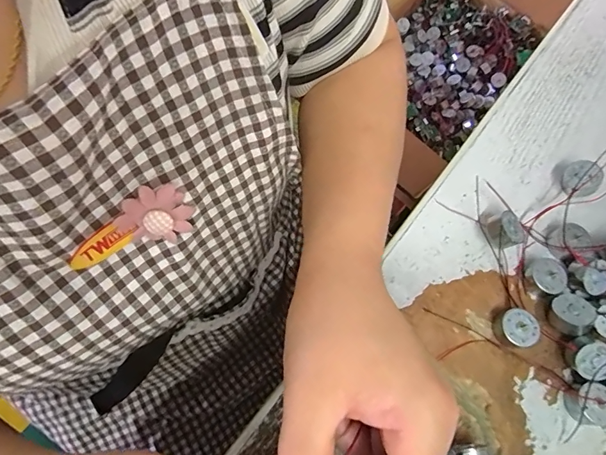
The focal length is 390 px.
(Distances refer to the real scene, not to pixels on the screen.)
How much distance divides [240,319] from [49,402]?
20.9cm

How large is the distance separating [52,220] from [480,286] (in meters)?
0.25

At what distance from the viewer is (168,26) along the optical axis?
0.16 meters

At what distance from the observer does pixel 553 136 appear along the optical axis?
0.31 meters

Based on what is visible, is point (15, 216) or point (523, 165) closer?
point (15, 216)

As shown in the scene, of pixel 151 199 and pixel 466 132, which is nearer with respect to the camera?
pixel 151 199

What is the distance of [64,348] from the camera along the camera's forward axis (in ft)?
0.65

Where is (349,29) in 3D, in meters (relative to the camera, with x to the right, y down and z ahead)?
(0.030, -0.126, 0.247)

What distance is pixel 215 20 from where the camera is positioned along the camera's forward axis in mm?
168

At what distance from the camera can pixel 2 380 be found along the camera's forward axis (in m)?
0.19

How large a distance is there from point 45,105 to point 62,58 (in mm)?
25

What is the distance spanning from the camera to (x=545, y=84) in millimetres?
330

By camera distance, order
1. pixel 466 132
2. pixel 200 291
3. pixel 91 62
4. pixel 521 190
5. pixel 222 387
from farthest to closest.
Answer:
pixel 466 132
pixel 222 387
pixel 521 190
pixel 200 291
pixel 91 62

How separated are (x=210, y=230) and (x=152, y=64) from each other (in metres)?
0.10

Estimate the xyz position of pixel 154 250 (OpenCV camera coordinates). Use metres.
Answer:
(-0.083, 0.013, 0.215)

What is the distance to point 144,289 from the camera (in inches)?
8.62

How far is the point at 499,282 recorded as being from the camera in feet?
0.87

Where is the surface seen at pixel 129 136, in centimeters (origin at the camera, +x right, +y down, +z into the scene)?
(-7.9, -4.2, 17.7)

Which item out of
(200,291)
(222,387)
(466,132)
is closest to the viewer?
(200,291)

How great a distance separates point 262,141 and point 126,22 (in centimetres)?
8.5

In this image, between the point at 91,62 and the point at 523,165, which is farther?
the point at 523,165

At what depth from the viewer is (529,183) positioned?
29.2cm

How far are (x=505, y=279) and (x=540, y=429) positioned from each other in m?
0.09
